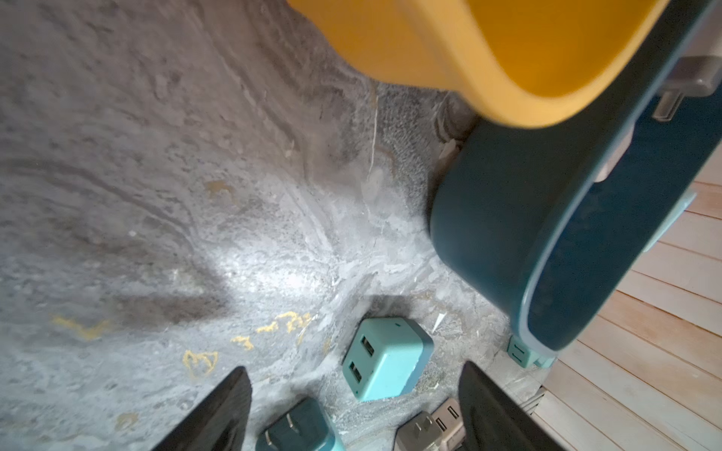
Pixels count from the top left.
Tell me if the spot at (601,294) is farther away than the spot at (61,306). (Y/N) Y
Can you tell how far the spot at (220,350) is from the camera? 11.4 centimetres
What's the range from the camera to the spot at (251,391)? 9.5 centimetres
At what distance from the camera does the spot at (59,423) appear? 9.1 centimetres
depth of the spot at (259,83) 8.3 centimetres
